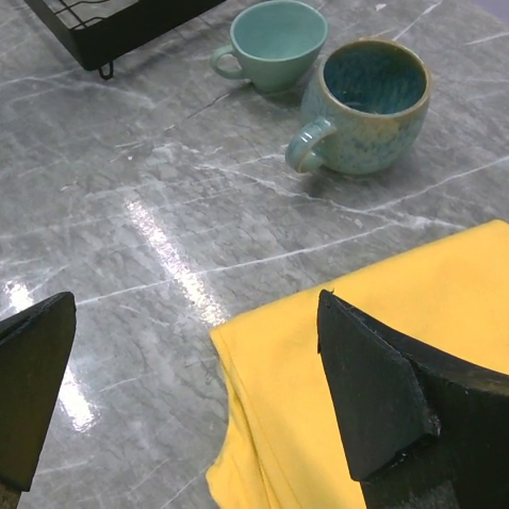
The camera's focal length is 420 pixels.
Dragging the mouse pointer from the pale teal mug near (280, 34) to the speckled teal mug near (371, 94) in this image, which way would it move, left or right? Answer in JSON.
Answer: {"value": "right"}
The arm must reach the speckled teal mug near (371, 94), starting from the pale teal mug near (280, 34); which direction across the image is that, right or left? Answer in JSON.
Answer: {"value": "right"}
